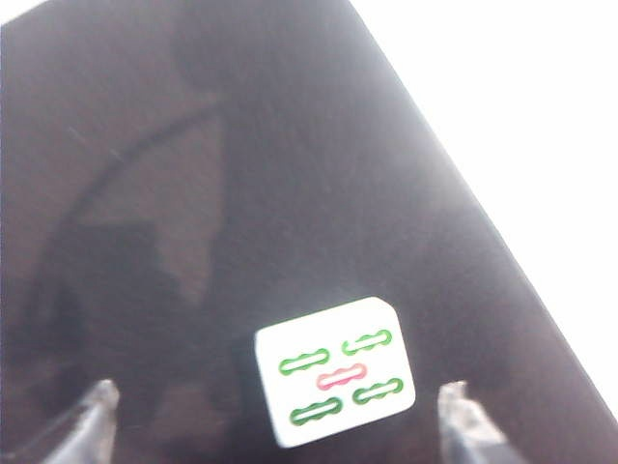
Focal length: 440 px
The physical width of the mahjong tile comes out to 45mm.
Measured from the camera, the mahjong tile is 135mm away.
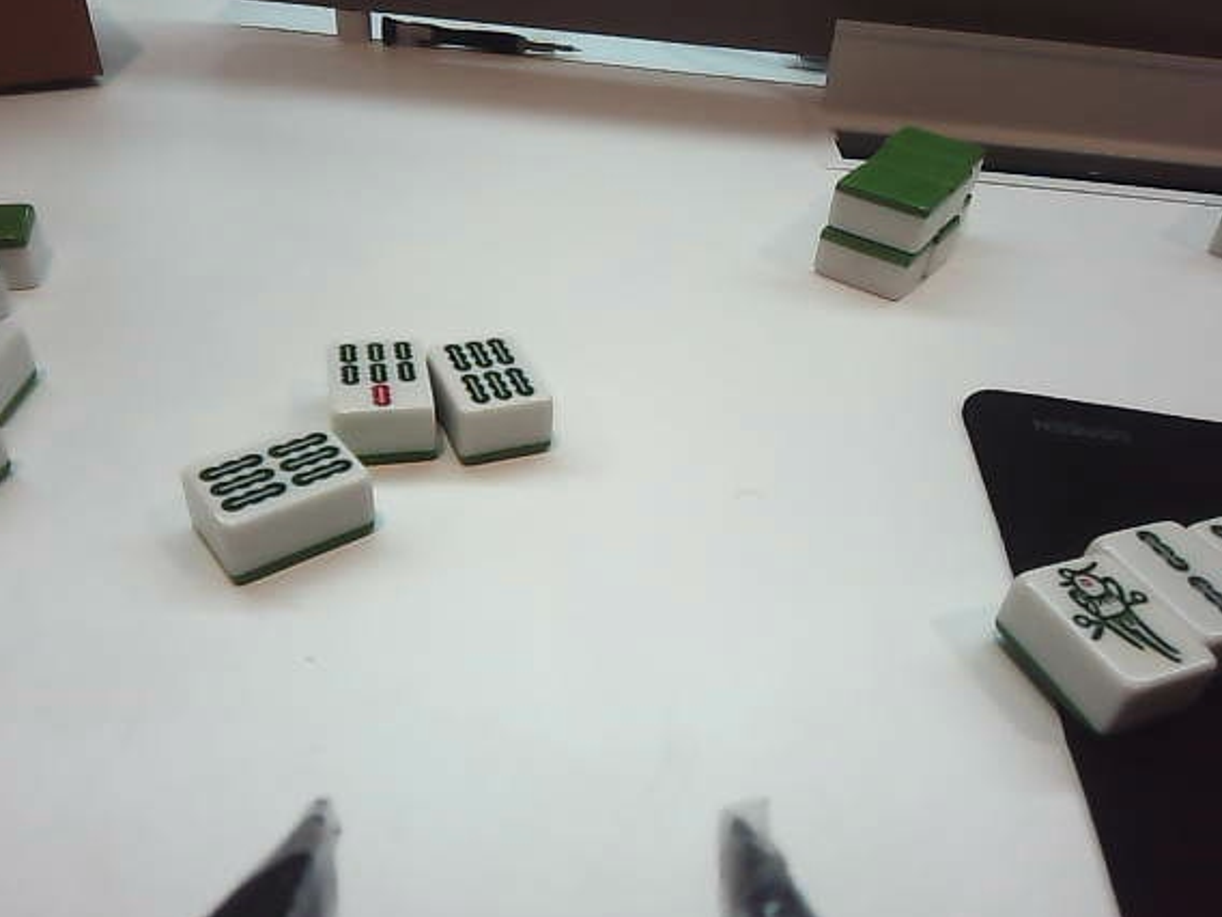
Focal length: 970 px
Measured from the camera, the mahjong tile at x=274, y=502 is 267mm away.
